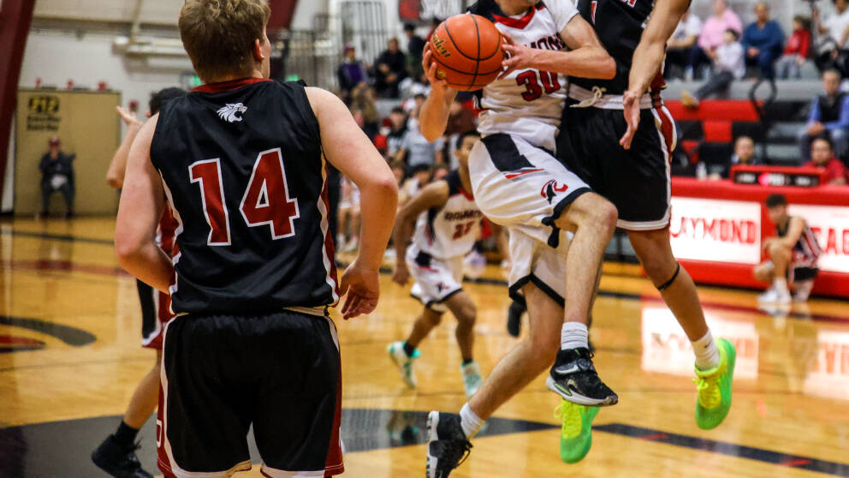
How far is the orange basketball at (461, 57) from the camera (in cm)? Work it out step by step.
Opposite edges: (466, 13), (465, 91)
True size ≈ 26.0 cm
Apparent size = sqrt((466 - 465)^2 + (91 - 13)^2) = 78 px
Focal length ≈ 1160 px
Depth = focal length * true size / apparent size = 1160 * 26.0 / 78 = 386.7 cm
